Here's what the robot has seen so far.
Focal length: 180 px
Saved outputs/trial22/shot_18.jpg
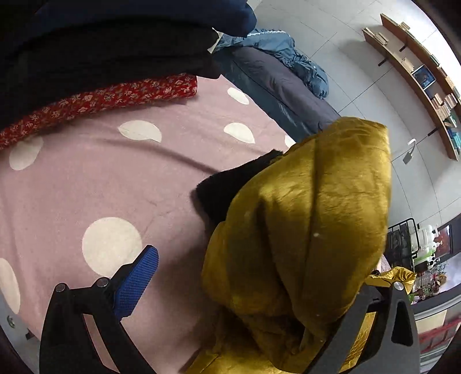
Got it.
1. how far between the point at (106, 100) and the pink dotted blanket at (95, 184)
127 mm
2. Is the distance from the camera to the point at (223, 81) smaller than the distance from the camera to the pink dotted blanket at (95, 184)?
No
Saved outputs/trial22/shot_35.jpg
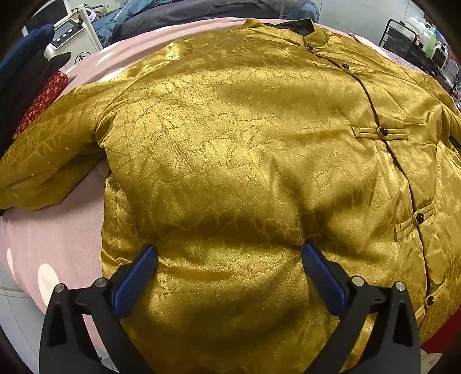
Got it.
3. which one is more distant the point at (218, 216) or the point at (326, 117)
The point at (326, 117)
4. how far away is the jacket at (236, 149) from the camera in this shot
100 mm
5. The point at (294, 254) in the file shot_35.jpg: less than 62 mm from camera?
No
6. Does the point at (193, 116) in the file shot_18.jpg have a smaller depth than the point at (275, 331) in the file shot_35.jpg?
No
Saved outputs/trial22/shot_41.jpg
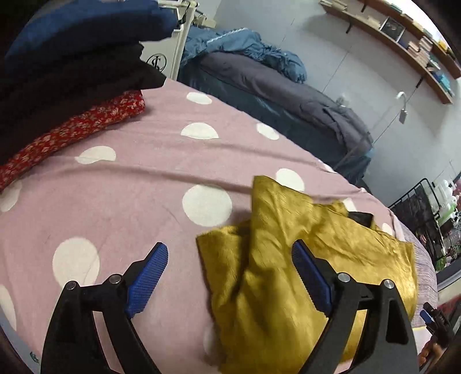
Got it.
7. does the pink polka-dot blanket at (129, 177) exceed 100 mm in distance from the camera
Yes
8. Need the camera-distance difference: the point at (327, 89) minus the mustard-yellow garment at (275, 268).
943 mm
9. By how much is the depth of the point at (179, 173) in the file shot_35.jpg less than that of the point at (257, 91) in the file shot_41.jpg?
754 mm
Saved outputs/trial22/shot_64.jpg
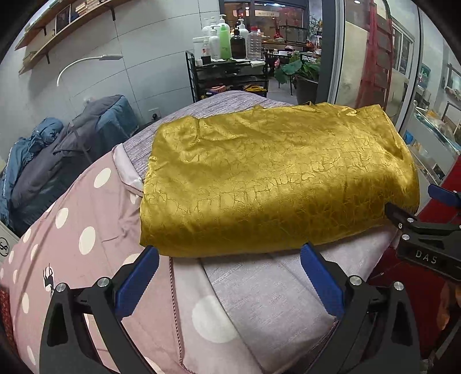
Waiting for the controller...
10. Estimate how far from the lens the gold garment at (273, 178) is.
197 mm
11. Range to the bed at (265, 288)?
218 mm
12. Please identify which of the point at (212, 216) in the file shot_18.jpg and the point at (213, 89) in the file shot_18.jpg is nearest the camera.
The point at (212, 216) in the file shot_18.jpg
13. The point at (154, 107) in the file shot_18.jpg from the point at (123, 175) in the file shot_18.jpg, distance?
147 mm
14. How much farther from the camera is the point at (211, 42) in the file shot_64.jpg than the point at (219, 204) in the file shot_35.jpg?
523 mm
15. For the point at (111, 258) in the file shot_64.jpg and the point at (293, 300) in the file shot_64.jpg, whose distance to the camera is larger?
The point at (111, 258) in the file shot_64.jpg
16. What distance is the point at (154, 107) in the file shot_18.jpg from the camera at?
265 mm
